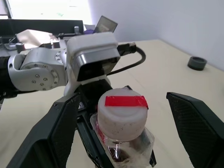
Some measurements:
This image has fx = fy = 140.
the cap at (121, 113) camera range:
9 centimetres
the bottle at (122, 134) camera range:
10 centimetres
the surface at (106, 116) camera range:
9 centimetres
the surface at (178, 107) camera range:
9 centimetres
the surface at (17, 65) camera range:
20 centimetres
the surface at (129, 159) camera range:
11 centimetres
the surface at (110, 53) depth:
13 centimetres
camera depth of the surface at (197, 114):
7 centimetres
